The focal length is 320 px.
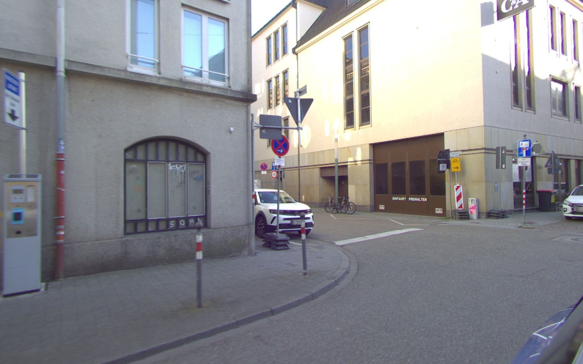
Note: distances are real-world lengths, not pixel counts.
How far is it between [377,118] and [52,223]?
17.1m

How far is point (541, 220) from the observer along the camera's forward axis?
13.0 metres

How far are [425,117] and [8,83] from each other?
16.3 metres

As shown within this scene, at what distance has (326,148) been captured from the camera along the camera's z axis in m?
22.9

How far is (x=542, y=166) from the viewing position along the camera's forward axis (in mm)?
16603

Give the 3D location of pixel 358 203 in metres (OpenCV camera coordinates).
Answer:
(4.27, 1.33, 20.45)

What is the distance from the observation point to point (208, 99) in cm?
693

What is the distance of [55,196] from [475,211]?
596 inches

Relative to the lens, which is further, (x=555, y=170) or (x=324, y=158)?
(x=324, y=158)

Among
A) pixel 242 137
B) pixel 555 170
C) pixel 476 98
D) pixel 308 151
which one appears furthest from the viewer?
pixel 308 151

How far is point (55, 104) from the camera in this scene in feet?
17.3

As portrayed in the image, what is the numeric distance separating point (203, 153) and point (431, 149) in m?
13.4

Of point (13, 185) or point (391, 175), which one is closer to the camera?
point (13, 185)

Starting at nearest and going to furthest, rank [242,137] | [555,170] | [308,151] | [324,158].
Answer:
[242,137] < [555,170] < [324,158] < [308,151]

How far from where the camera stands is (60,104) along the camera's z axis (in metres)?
5.19

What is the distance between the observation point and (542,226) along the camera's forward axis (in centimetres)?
1147

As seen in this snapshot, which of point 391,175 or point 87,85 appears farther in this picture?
point 391,175

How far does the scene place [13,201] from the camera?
4475 mm

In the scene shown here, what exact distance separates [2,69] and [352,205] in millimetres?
18386

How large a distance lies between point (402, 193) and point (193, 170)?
46.5 feet

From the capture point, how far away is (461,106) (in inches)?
586

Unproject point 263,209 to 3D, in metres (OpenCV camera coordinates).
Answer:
(-0.90, 0.84, 10.10)

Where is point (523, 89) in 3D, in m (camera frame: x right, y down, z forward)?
(11.47, -4.40, 15.80)
